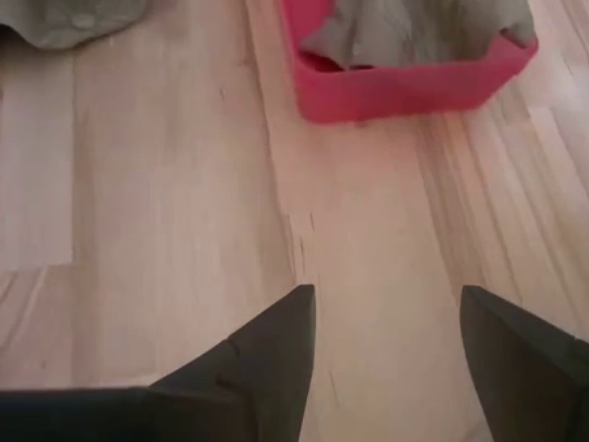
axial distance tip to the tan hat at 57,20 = 264 millimeters
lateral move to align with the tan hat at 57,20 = 241 millimeters to the left
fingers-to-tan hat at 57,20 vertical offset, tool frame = 95 millimeters up
